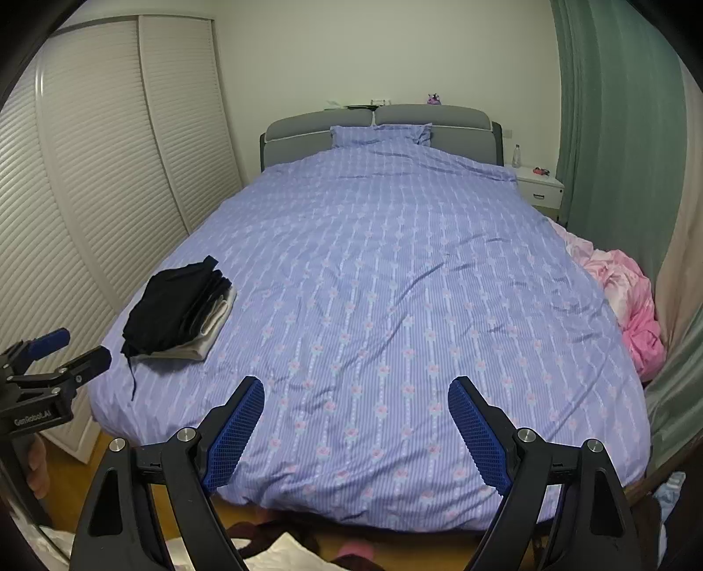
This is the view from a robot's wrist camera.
the point at x=343, y=204 behind the point at x=392, y=324 (depth) (cm): 50
excess range of the point at x=243, y=194 relative to the point at x=299, y=474 (cm): 105
the point at x=390, y=391 depth estimate (cm): 48
estimated depth of the point at x=491, y=172 (cm): 132
camera depth of the point at x=535, y=377 (cm): 44
distance from the point at x=390, y=391 to the point at x=343, y=204 (cm): 85
